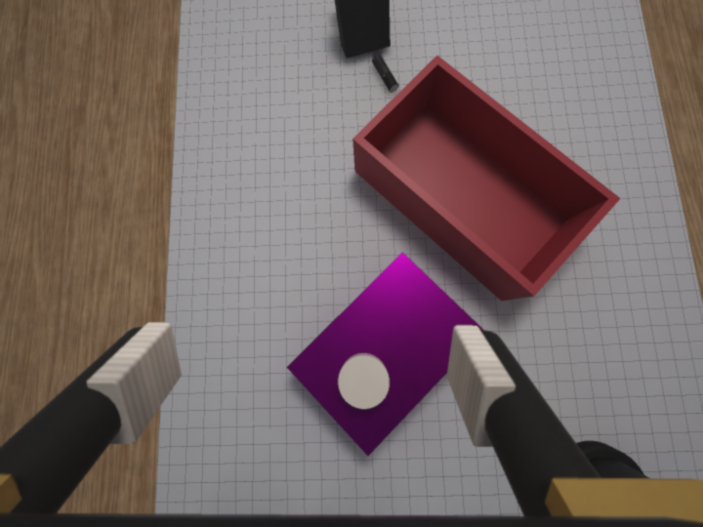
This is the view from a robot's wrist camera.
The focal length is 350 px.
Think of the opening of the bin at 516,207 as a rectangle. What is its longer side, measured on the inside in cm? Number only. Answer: 22.3
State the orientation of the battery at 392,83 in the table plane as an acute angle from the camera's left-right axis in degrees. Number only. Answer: 63
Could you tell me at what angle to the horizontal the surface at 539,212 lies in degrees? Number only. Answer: 0
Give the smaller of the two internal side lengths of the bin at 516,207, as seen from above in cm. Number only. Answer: 11.7
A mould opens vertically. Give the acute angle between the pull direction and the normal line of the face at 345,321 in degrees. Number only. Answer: 0
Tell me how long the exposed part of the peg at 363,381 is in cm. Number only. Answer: 2.6
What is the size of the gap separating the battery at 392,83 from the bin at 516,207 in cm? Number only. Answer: 3.7
